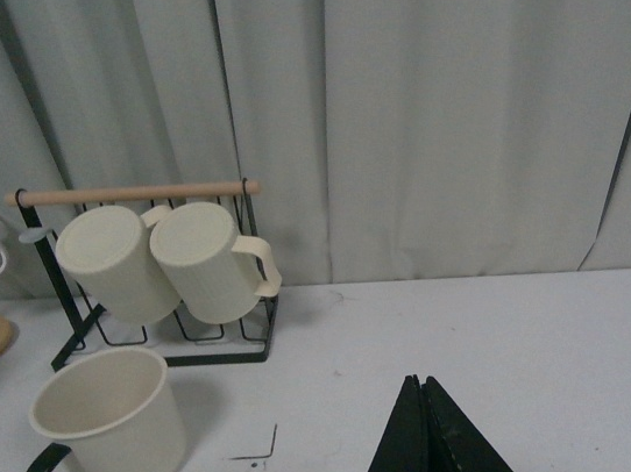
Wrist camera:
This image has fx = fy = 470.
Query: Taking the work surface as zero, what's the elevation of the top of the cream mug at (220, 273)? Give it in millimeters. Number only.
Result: 170
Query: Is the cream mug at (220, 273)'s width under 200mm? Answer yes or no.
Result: Yes
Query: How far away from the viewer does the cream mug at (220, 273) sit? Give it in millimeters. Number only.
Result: 407
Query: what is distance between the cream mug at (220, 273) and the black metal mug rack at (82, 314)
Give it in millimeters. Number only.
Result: 268
